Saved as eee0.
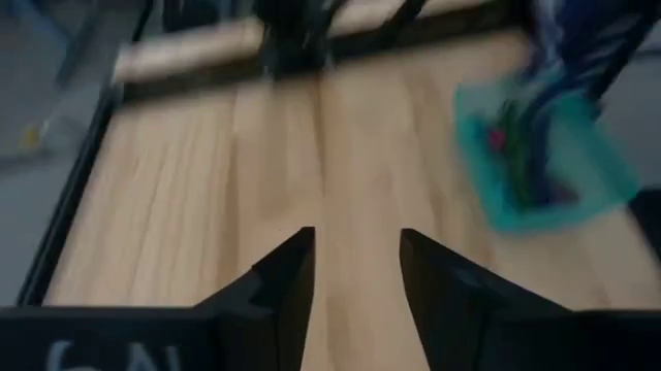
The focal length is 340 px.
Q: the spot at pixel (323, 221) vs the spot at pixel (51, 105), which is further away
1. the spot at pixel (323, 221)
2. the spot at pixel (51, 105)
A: 2.
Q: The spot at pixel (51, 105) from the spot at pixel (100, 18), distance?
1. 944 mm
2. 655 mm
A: 1.
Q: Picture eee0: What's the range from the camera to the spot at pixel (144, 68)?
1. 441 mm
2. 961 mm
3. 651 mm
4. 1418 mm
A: 3.
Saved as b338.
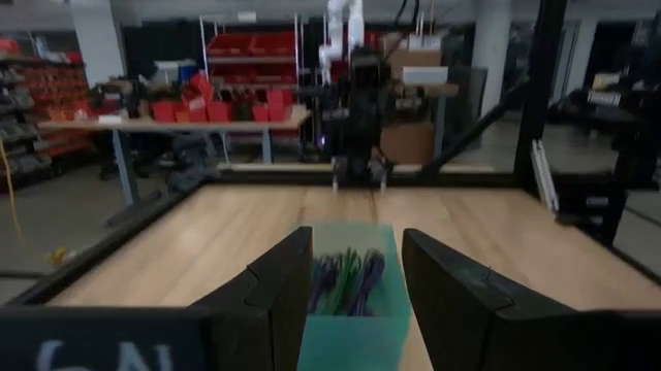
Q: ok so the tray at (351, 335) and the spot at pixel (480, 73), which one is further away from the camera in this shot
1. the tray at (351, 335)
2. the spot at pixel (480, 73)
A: 2.
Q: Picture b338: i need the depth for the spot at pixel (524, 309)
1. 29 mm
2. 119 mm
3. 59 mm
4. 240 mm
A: 3.
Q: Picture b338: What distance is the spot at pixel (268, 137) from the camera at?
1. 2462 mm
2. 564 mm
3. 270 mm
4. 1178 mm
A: 1.
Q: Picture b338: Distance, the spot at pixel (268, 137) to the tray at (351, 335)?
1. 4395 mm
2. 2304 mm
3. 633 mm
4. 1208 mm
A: 2.
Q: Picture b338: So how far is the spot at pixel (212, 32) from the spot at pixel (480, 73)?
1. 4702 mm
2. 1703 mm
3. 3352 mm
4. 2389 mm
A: 3.
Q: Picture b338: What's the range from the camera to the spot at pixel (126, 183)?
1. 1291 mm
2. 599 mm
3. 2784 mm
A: 3.
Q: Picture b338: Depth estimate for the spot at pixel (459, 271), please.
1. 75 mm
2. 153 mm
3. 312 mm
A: 1.
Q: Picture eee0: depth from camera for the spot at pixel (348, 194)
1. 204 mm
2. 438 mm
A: 2.
